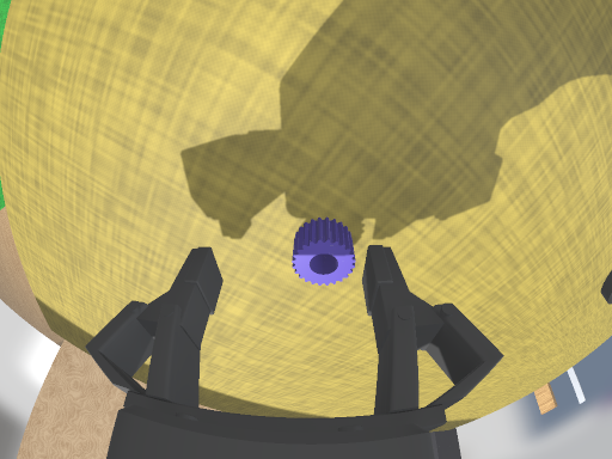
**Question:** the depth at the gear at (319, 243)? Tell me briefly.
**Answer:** Around 10.4 centimetres.

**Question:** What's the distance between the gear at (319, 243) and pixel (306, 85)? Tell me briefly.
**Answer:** About 6.0 centimetres apart.

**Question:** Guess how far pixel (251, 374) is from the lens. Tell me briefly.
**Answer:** About 22.8 centimetres from the camera.

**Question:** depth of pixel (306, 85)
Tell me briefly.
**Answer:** The camera is 8.3 centimetres from pixel (306, 85).

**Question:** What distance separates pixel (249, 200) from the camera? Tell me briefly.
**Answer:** About 11.2 centimetres from the camera.

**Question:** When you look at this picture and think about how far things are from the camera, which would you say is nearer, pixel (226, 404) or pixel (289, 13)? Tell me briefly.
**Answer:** I'd say pixel (289, 13).

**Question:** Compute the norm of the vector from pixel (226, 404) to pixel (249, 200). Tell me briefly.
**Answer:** About 34.9 centimetres, straight-line.

